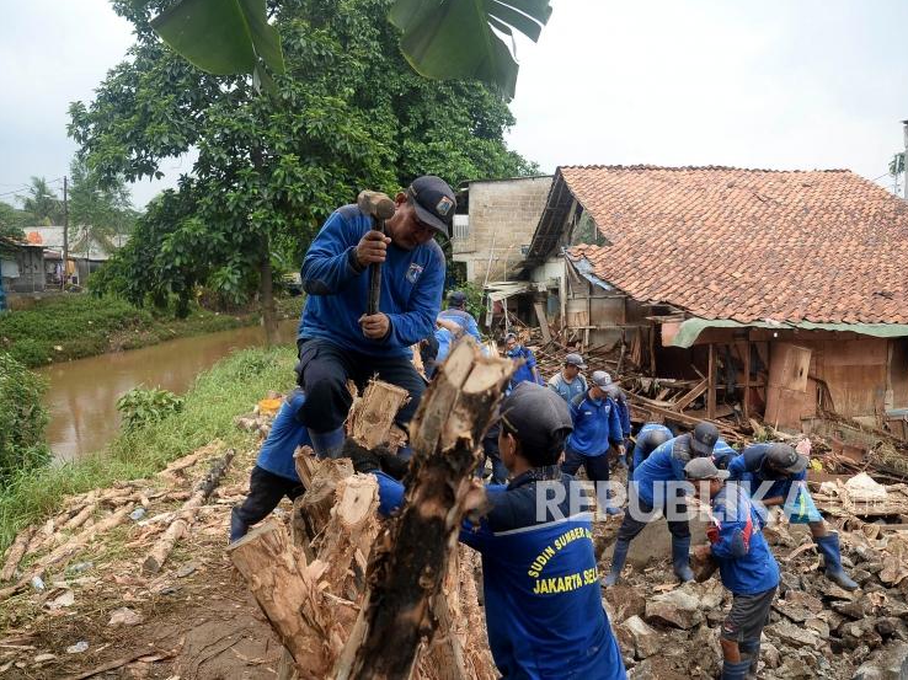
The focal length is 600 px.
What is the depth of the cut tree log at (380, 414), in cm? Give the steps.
Endpoints: (375, 379), (375, 446)
Real span ≈ 26.4 cm
Span in the image = 446 - 379 = 67 px
Distance = focal length * real span / span in the image = 600 * 26.4 / 67 = 236.4 cm
